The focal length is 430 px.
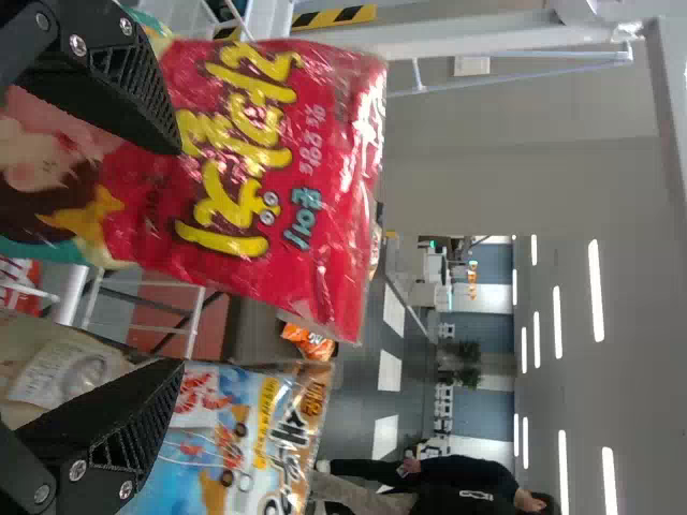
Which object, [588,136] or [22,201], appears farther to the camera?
[588,136]

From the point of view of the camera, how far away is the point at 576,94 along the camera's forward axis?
1.30 meters

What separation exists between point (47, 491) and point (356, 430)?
479.9cm

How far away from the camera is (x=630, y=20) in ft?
0.77

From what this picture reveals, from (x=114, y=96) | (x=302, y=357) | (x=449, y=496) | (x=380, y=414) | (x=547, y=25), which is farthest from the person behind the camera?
(x=380, y=414)

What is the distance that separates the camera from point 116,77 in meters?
0.12

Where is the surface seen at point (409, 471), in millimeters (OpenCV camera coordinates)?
(440, 1561, 3021)

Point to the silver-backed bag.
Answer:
[237, 440]

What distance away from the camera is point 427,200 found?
171.3 cm

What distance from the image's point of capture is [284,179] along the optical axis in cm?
20.4

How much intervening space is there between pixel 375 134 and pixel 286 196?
0.08 meters

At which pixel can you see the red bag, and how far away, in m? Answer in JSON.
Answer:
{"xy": [269, 182], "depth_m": 0.201}

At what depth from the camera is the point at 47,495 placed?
0.310 ft

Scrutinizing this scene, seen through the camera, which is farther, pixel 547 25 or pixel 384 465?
pixel 384 465

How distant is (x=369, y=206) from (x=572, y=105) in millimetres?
1329

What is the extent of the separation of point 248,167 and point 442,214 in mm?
1651

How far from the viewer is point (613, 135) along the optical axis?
1.25 m

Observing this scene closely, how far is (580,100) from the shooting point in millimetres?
1293

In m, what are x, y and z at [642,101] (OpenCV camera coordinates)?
(0.869, -0.456, 1.238)
